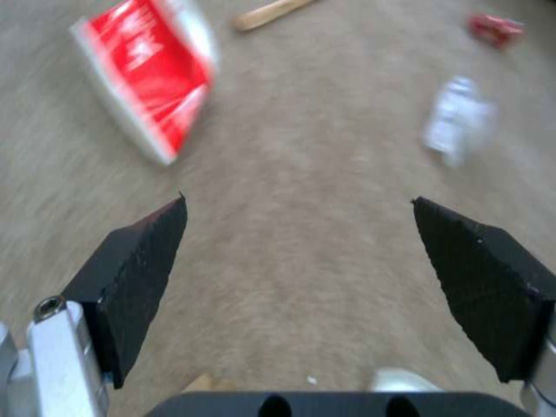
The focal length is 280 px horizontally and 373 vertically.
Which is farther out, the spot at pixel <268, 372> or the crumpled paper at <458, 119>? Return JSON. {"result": "crumpled paper at <458, 119>"}
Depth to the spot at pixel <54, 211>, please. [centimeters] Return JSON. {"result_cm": 25.7}
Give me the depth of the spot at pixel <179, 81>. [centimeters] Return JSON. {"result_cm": 30.1}
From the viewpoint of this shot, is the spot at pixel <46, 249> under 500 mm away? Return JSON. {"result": true}
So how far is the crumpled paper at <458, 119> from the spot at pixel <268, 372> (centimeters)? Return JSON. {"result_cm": 41.9}
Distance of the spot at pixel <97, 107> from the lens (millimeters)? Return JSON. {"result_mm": 307}
